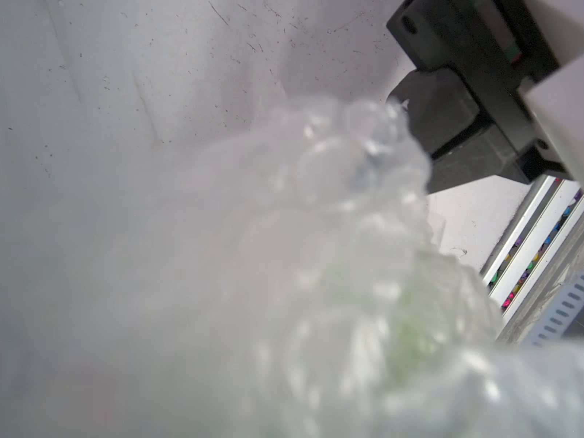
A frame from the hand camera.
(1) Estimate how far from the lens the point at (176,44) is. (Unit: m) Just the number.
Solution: 0.203
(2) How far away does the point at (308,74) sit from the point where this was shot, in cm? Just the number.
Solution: 20.5
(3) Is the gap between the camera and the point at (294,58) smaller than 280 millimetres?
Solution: yep
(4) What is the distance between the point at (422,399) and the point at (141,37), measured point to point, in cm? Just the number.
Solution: 27.6
